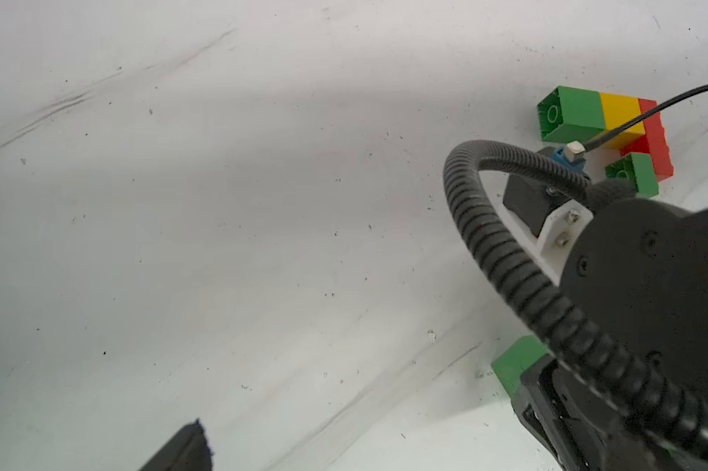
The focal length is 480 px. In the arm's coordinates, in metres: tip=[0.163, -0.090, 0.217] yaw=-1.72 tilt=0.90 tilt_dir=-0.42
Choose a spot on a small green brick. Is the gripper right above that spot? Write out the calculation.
Small green brick: pixel (572, 109)
Going straight down, the gripper lands at: (272, 398)
Error right in the image ≈ 0.205 m
Error up in the image ≈ 0.189 m
Image right, in the arm's axes = (cos(yaw), sin(yaw)) = (cos(-1.72), sin(-1.72)) = (-0.149, -0.989)
Image up, in the arm's axes = (-sin(yaw), cos(yaw)) = (0.989, -0.149)
Move = error right × image right + error up × image up = 0.205 × (-0.149, -0.989) + 0.189 × (0.989, -0.149) = (0.156, -0.231) m
Goal = tip + move = (0.163, -0.090) + (0.156, -0.231) = (0.319, -0.321) m
Length of the move = √(0.156² + (-0.231)²) = 0.279 m
Lined up (within 0.02 m)? 0.279 ≥ 0.02, so no
